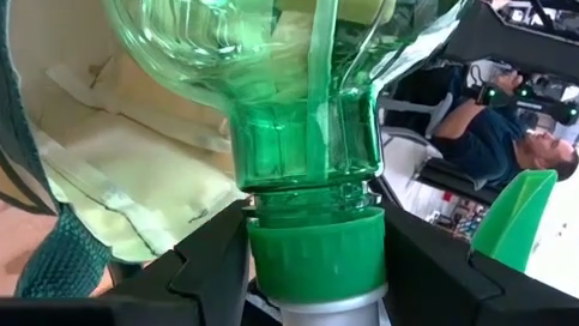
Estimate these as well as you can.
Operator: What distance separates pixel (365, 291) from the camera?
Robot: Close to 7.9 cm.
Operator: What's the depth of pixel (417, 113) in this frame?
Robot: Close to 229.9 cm.
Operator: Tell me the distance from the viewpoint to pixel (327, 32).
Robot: The depth is 7.2 cm.
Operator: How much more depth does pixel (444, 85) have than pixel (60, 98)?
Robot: The gap is 195.9 cm.
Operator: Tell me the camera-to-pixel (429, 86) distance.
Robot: Its depth is about 223.5 cm.
